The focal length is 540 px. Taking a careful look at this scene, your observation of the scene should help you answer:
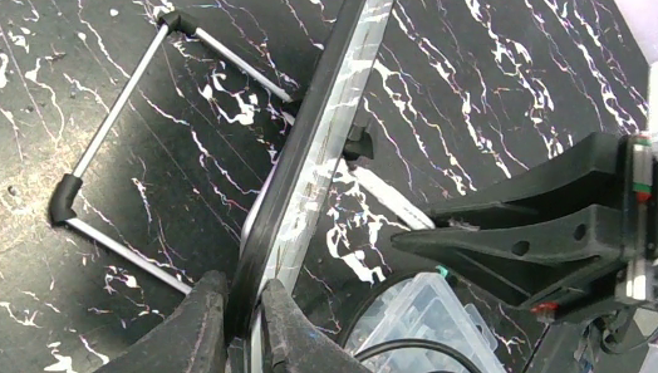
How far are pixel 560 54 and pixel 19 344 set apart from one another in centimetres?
58.1

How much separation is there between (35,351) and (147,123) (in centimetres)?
14.3

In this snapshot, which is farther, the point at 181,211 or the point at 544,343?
the point at 544,343

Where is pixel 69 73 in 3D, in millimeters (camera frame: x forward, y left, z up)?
(294, 147, 65)

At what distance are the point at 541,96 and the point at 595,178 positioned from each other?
0.35 meters

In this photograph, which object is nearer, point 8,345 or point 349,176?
point 8,345

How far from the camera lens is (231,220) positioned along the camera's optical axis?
0.34m

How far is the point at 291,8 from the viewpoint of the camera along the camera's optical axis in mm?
404

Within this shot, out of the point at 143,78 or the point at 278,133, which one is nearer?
the point at 143,78

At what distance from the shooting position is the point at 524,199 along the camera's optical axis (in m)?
0.29

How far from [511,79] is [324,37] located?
8.77 inches

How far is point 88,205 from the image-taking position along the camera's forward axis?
0.28m

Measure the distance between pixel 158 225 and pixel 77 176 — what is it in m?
0.05

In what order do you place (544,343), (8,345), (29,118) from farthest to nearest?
1. (544,343)
2. (29,118)
3. (8,345)

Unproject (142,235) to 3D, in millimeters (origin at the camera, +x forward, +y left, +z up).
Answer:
(301, 108, -28)

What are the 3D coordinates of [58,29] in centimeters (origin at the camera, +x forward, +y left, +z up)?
(29.5, 15.4, 9.0)

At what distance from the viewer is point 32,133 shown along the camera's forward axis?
0.28 m

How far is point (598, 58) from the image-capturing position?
26.04 inches

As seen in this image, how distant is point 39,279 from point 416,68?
339mm

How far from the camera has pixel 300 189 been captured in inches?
5.22

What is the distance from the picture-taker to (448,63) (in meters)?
0.50

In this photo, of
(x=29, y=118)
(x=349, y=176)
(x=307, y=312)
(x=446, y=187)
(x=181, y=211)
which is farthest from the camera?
(x=446, y=187)

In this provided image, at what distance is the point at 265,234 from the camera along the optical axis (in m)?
0.12
